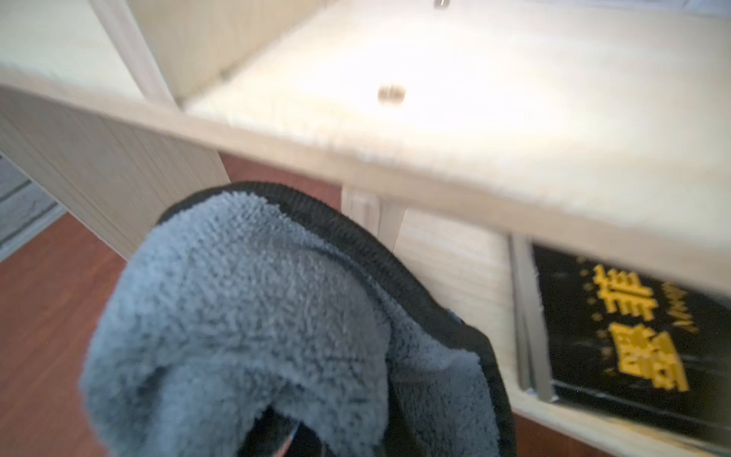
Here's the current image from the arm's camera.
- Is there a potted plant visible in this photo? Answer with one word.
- No
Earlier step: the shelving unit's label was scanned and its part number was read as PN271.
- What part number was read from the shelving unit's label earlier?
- The part number read from the label was PN271.
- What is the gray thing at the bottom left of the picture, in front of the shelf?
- A fuzzy cloth
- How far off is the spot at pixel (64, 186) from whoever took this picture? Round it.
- 21 centimetres from the camera.
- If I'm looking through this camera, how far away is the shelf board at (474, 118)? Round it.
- Depth: 7 centimetres.
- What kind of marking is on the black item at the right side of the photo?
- It has large yellow Chinese characters printed on it.
